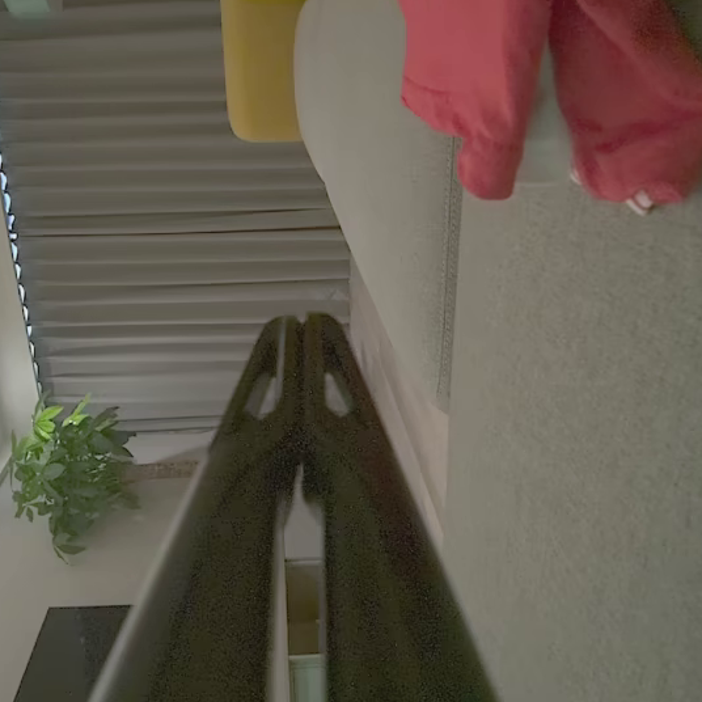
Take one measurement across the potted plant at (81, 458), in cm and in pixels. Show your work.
True size ≈ 67.5 cm
Endpoints: (16, 512), (119, 428)
Size in pixels = √((119 − 16)² + (512 − 428)²) = 133 px
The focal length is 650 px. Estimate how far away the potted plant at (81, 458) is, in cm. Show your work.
Depth = focal length × true size ÷ size in pixels = 650 × 67.5 ÷ 133 = 329.9 cm
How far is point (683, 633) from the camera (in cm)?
17.7
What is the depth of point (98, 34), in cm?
338.9
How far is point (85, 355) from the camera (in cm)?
407.8
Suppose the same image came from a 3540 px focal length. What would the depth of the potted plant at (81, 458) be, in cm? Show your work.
Depth = focal length × true size ÷ size in pixels = 3540 × 67.5 ÷ 133 = 1796.6 cm
